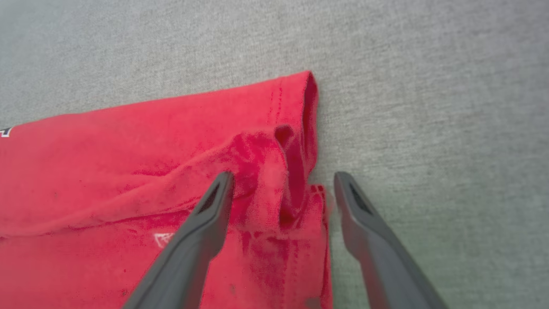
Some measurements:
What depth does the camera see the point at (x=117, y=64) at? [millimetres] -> 186 millimetres
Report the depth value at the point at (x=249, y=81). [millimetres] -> 142 millimetres
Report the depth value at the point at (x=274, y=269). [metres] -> 0.113 metres
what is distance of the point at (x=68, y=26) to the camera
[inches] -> 9.3 inches
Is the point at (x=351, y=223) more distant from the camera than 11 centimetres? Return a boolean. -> False
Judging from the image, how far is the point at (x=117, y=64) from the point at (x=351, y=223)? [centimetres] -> 19.2 centimetres
